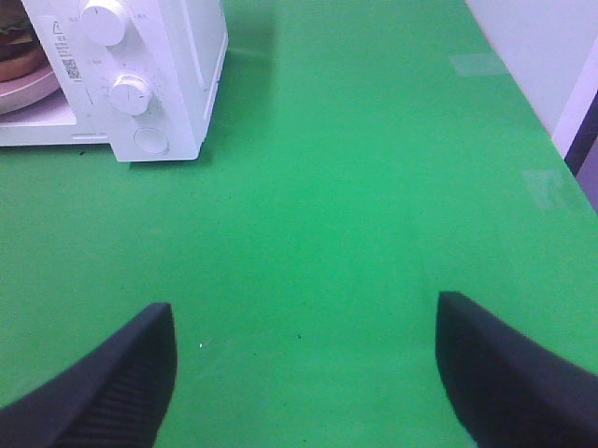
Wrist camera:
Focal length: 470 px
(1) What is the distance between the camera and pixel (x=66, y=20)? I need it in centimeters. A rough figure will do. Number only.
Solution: 41
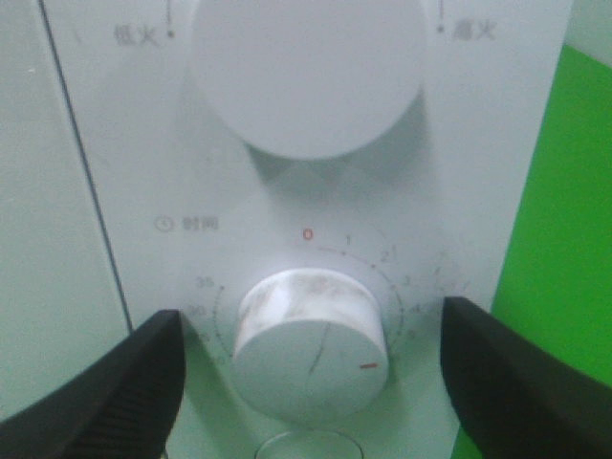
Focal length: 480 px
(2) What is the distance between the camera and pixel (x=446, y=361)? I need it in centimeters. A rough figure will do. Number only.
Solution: 12
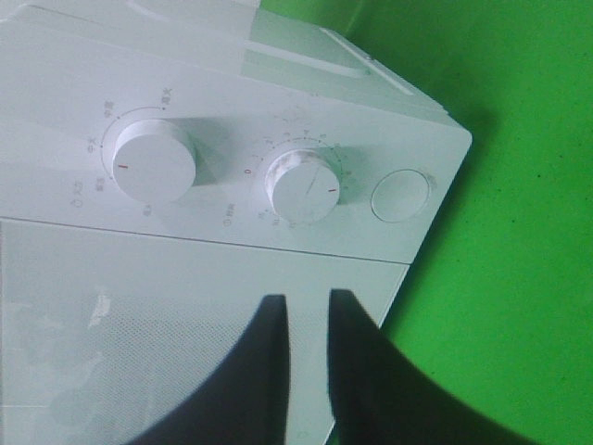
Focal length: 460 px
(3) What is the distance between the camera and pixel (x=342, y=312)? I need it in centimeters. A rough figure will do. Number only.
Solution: 10
